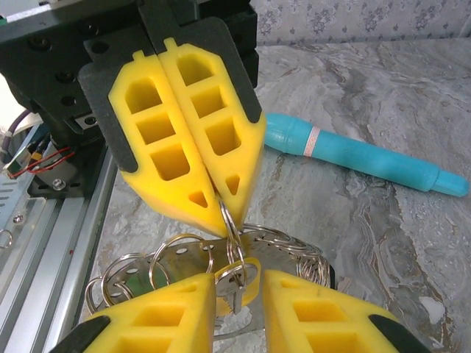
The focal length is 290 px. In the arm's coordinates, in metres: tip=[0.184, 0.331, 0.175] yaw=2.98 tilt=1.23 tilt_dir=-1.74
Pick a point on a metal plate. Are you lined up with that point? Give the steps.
Metal plate: pixel (174, 264)
Spot straight below the gripper: below the picture
Gap right in the picture ≈ -0.028 m
Gap up in the picture ≈ 0.022 m
Picture right, in the arm's axes = (cos(yaw), sin(yaw)) = (cos(2.98), sin(2.98)) = (-0.987, 0.161)
Picture up, in the arm's axes = (-sin(yaw), cos(yaw)) = (-0.161, -0.987)
Move = gap right · picture right + gap up · picture up = -0.028 · (-0.987, 0.161) + 0.022 · (-0.161, -0.987) = (0.024, -0.026) m
Goal = tip + move = (0.184, 0.331) + (0.024, -0.026) = (0.208, 0.305) m
Length of the move = √(0.024² + (-0.026)²) = 0.035 m
Lined up (within 0.02 m)? 0.035 ≥ 0.02, so no
